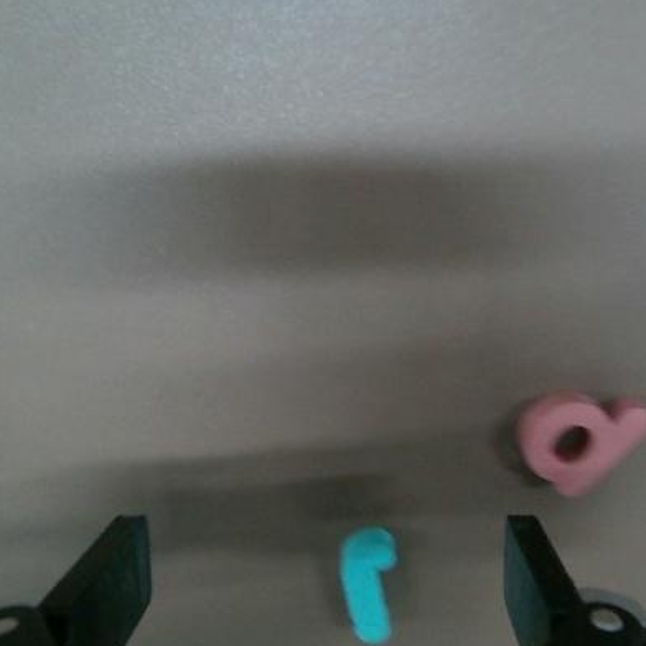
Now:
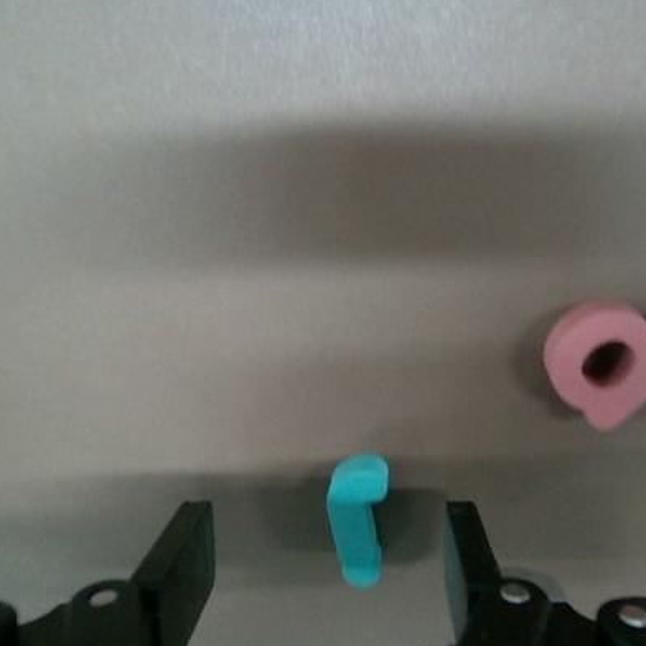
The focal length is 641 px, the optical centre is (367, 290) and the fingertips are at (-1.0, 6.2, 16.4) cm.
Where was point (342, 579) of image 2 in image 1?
[355, 634]
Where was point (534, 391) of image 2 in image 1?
[511, 465]
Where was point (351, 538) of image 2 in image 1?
[363, 598]
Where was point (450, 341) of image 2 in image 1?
[441, 428]
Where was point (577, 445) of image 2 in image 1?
[550, 510]
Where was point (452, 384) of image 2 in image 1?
[444, 463]
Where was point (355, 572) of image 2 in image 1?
[367, 630]
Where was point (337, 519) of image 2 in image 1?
[348, 580]
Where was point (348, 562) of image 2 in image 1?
[360, 621]
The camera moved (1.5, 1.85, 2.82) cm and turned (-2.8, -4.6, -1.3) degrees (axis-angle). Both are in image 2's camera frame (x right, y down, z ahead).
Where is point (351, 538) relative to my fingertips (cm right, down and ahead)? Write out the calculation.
Same point in image 1: (363, 598)
Lens distortion: small
Corrected for the turn = (363, 598) rotated by (2.8, 4.6, 1.3) degrees = (408, 561)
Disparity in x = 408 − 351 = 57 px
Pixels from centre = 408 − 367 = 41 px
Depth = (focal length × move right − pixels from centre × move ahead) / disparity = (641 × 1.5 − 41 × 2.82) / 57 = (961.5 − 115.62) / 57 = 845.88 / 57 = 14.8 cm
Right of the camera = (x − centre x) × depth / focal length = (351 − 367) × 14.8 / 641 = -0.4 cm
Down from the camera = (y − centre y) × depth / focal length = (538 − 290) × 14.8 / 641 = 5.7 cm
Offset = (right, down, depth) − fingertips = (-0.4, 5.7, 14.8) − (-1.0, 6.2, 16.4) = (0.6, -0.5, -1.6) cm
Between the fingers? yes
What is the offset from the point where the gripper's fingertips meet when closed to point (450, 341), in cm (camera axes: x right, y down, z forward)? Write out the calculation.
Same point in image 1: (441, 428)
Lens distortion: small
Corrected for the turn = (441, 428) rotated by (2.8, 4.6, 1.3) degrees = (490, 399)
Disparity in y = 399 − 341 = 58 px
Pixels from centre = 399 − 290 = 109 px
Depth = (focal length × move down − pixels from centre × move ahead) / disparity = (641 × 1.85 − 109 × 2.82) / 58 = (1185.85 − 307.38) / 58 = 878.47 / 58 = 15.1 cm
Right of the camera = (x − centre x) × depth / focal length = (450 − 367) × 15.1 / 641 = 2.0 cm
Down from the camera = (y − centre y) × depth / focal length = (341 − 290) × 15.1 / 641 = 1.2 cm
Offset = (right, down, depth) − fingertips = (2.0, 1.2, 15.1) − (-1.0, 6.2, 16.4) = (3.0, -5.0, -1.3) cm
Between the fingers? no
